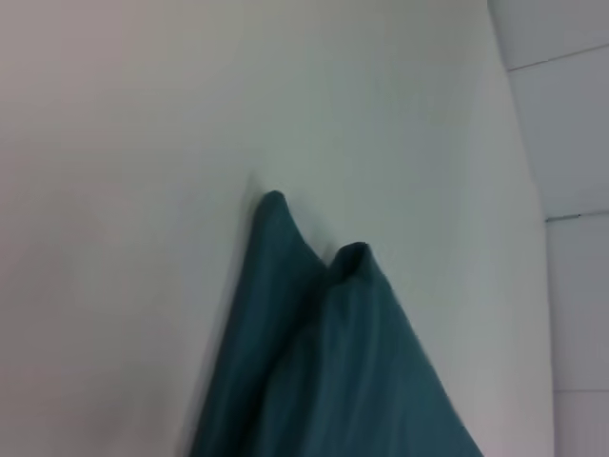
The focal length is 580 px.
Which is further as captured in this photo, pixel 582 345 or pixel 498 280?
pixel 582 345

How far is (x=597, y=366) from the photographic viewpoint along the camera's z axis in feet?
3.34

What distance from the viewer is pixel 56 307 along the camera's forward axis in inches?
6.11

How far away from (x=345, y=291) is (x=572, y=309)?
3.234ft

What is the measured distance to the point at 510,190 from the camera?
2.939ft

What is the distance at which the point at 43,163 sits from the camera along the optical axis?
0.16 m

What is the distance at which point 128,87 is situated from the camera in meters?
0.19

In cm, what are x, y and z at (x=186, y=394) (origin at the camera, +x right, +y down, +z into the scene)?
(-3.8, 5.5, 19.6)

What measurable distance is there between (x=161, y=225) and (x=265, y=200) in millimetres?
66

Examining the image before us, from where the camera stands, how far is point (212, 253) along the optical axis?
0.22m

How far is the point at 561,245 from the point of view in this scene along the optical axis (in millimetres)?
1192

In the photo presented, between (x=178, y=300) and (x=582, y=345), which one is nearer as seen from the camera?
(x=178, y=300)

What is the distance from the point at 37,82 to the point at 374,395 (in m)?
0.19

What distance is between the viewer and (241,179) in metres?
0.24

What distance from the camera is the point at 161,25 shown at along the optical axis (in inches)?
8.19

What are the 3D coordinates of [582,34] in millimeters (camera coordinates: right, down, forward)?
(453, -315, 931)

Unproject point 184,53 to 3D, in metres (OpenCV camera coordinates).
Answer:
(-0.043, -0.067, 0.217)

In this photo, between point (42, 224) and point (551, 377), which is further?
point (551, 377)

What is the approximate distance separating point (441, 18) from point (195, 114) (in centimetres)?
47.9

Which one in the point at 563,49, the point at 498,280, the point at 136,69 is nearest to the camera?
the point at 136,69

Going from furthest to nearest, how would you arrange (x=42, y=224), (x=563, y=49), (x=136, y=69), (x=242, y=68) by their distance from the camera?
(x=563, y=49)
(x=242, y=68)
(x=136, y=69)
(x=42, y=224)

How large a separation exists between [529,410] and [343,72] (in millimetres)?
604

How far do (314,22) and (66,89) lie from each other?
19.3 centimetres
